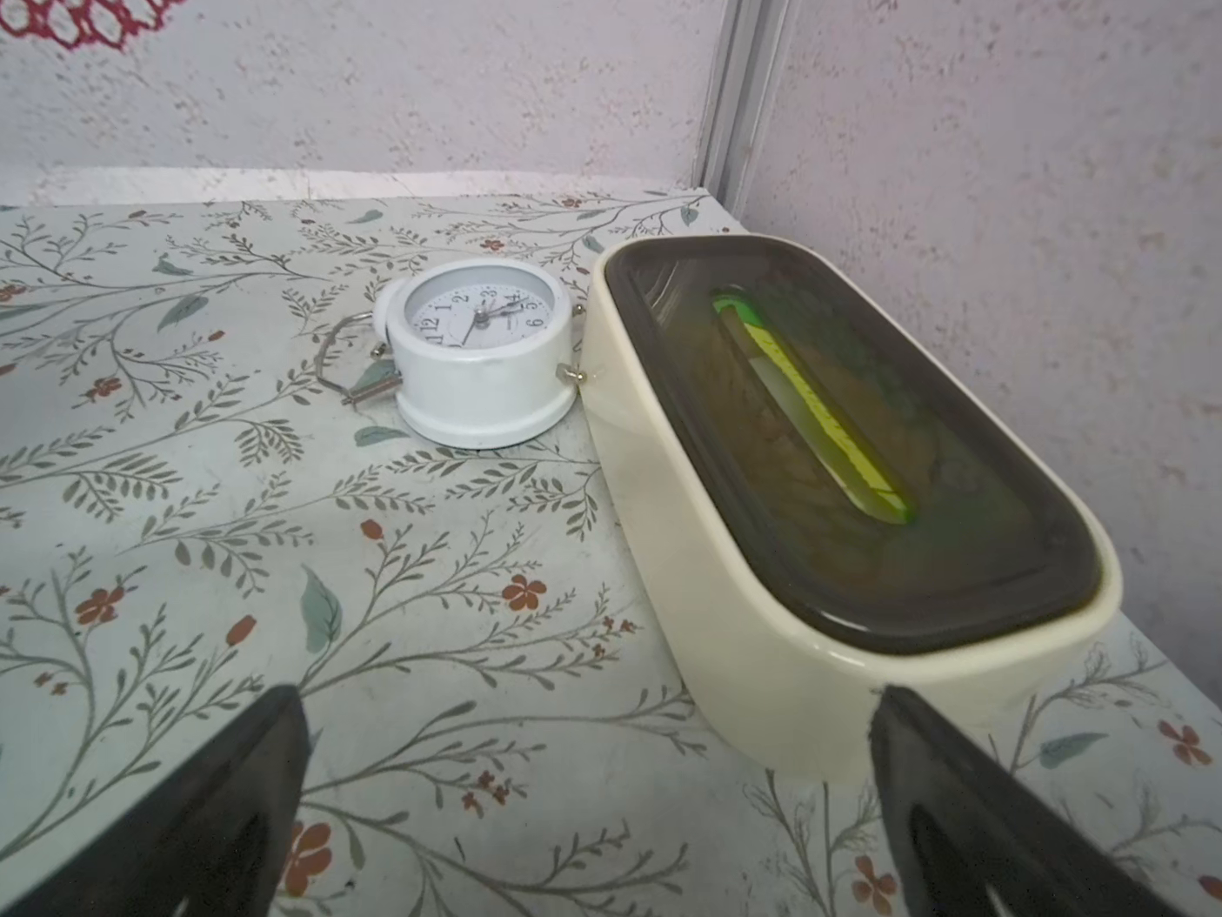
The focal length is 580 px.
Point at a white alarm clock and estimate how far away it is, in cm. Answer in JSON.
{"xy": [477, 351], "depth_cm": 23.2}
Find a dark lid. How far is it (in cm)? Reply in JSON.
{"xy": [808, 551], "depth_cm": 15.3}
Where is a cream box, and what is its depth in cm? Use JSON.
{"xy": [742, 667], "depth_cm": 15.4}
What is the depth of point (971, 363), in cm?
32.7
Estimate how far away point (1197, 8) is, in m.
0.22
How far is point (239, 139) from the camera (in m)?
0.42
